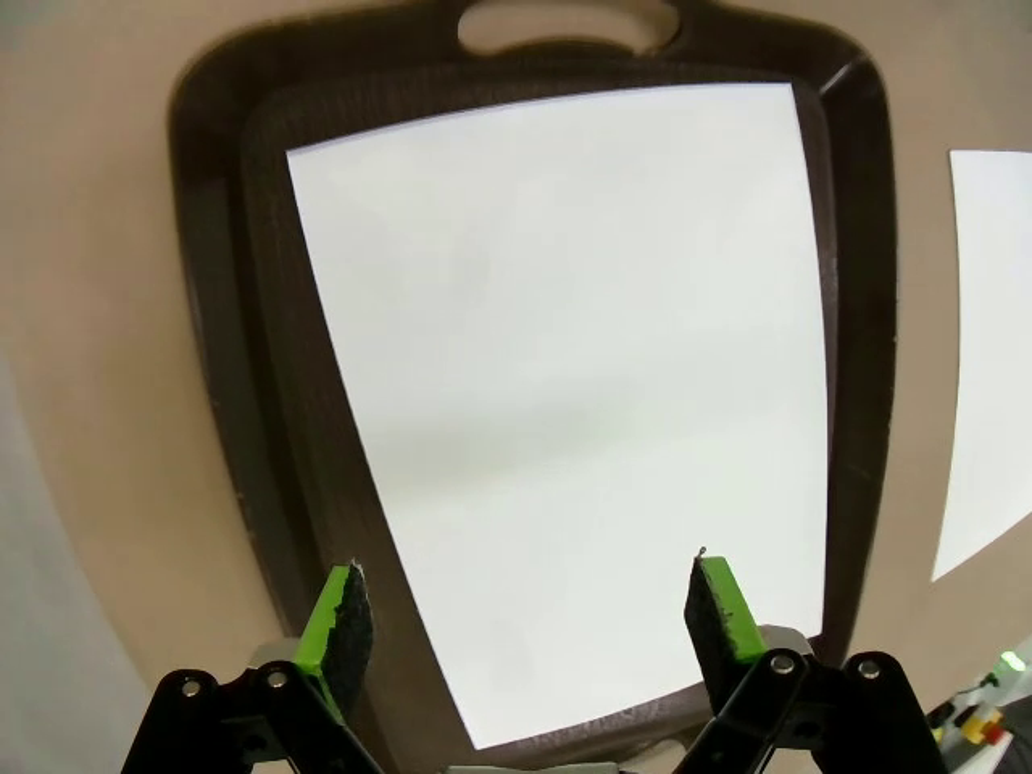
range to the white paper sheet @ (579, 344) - 8.9 inches.
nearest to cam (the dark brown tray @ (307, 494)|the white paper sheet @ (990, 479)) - The dark brown tray.
